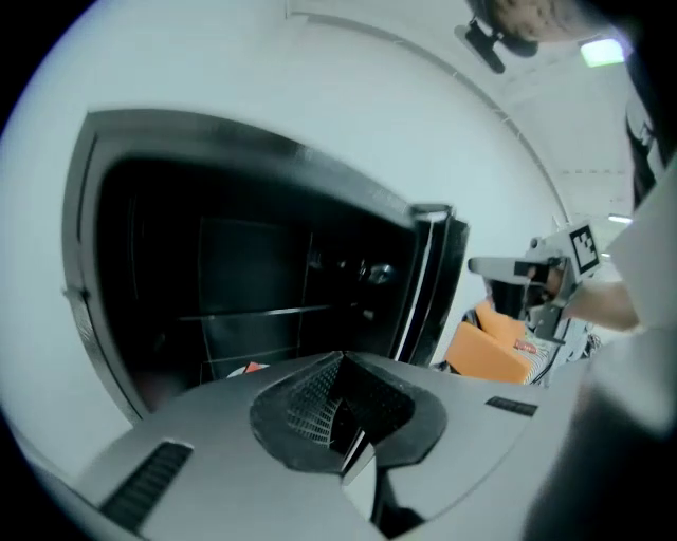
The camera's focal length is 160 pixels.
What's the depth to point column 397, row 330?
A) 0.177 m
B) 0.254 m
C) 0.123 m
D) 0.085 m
B
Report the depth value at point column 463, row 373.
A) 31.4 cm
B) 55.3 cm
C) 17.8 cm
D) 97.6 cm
D
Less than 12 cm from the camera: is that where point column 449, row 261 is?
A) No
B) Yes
A
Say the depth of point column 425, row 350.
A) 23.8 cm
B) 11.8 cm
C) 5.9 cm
A
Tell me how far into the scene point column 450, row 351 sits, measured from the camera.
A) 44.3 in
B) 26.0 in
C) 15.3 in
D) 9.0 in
A
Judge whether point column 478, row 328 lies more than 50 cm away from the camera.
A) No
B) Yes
B
